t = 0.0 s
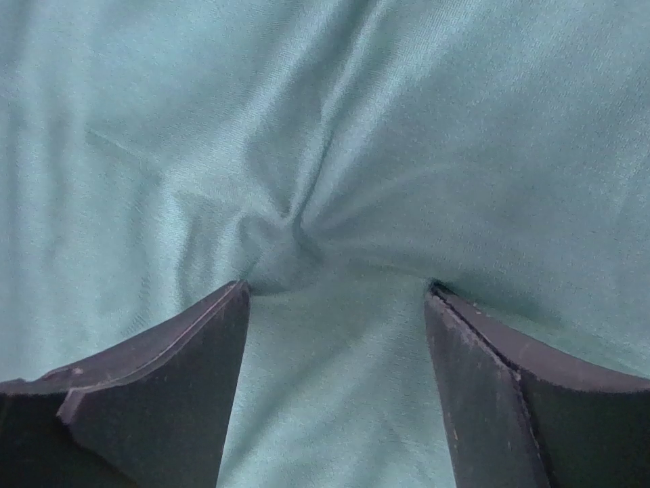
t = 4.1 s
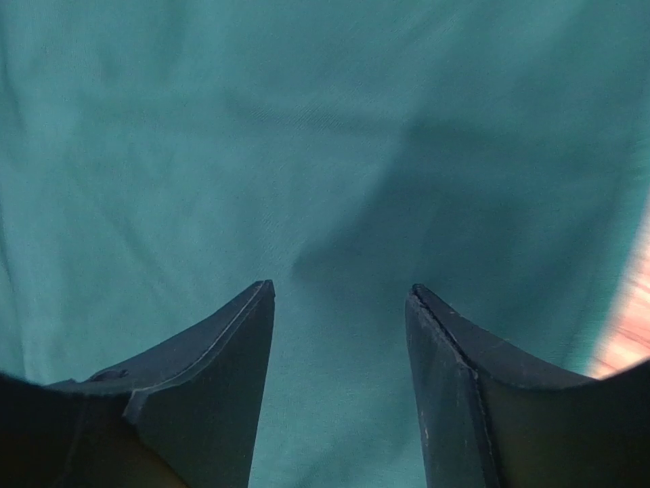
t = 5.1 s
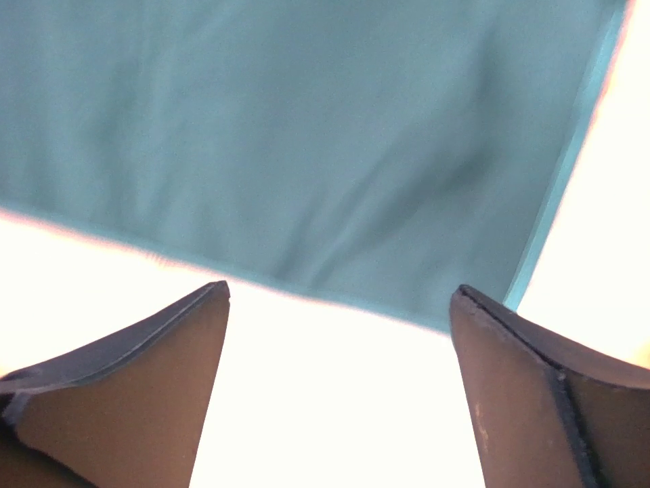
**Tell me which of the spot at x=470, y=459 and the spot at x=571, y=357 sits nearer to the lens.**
The spot at x=571, y=357.

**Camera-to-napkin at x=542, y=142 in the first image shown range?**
13.3 centimetres.

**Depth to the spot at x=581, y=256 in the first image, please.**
13.7 centimetres.

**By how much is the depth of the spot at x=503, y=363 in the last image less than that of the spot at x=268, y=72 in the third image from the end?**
5.2 centimetres.

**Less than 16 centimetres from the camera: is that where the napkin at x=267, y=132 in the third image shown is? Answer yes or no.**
No.

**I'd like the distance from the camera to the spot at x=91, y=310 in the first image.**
18.7 centimetres.

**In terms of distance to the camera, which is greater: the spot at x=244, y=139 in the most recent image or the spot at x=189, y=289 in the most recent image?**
The spot at x=189, y=289 in the most recent image.

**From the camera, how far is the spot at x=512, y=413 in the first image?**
7.4 centimetres.

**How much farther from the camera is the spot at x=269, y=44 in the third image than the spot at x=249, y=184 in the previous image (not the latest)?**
7.1 centimetres.

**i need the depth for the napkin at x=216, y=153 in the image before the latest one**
15.7 centimetres.

